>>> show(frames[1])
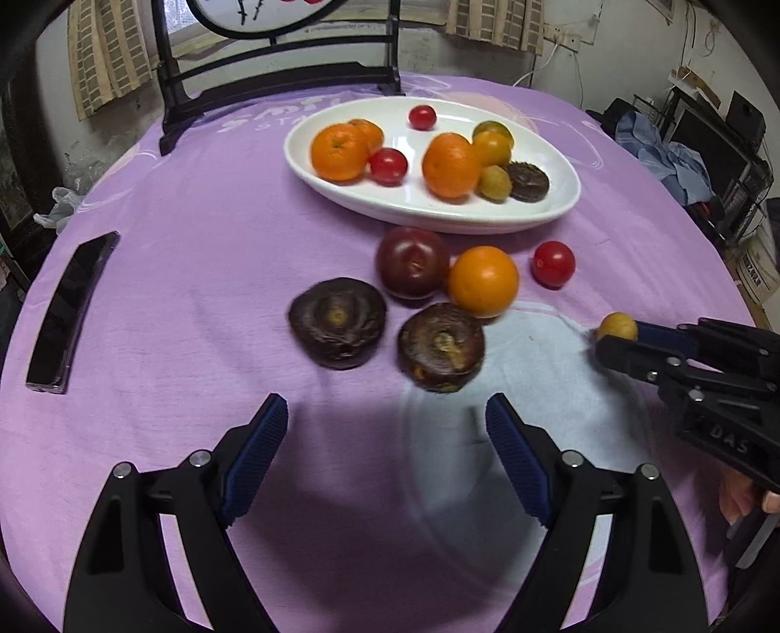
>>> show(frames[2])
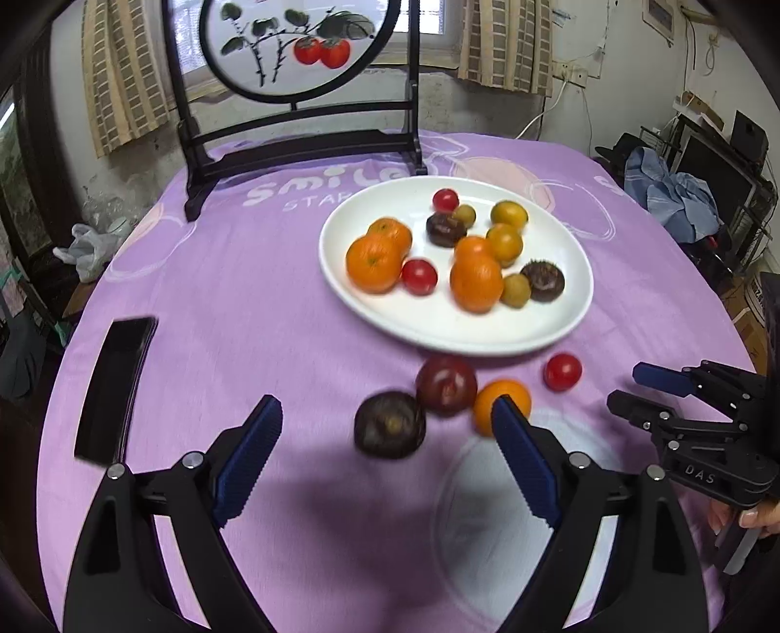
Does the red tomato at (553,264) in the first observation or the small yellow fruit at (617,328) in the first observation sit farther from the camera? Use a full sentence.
For the red tomato at (553,264) in the first observation versus the small yellow fruit at (617,328) in the first observation, the deeper object is the red tomato.

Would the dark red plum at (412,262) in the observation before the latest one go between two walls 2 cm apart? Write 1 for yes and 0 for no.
0

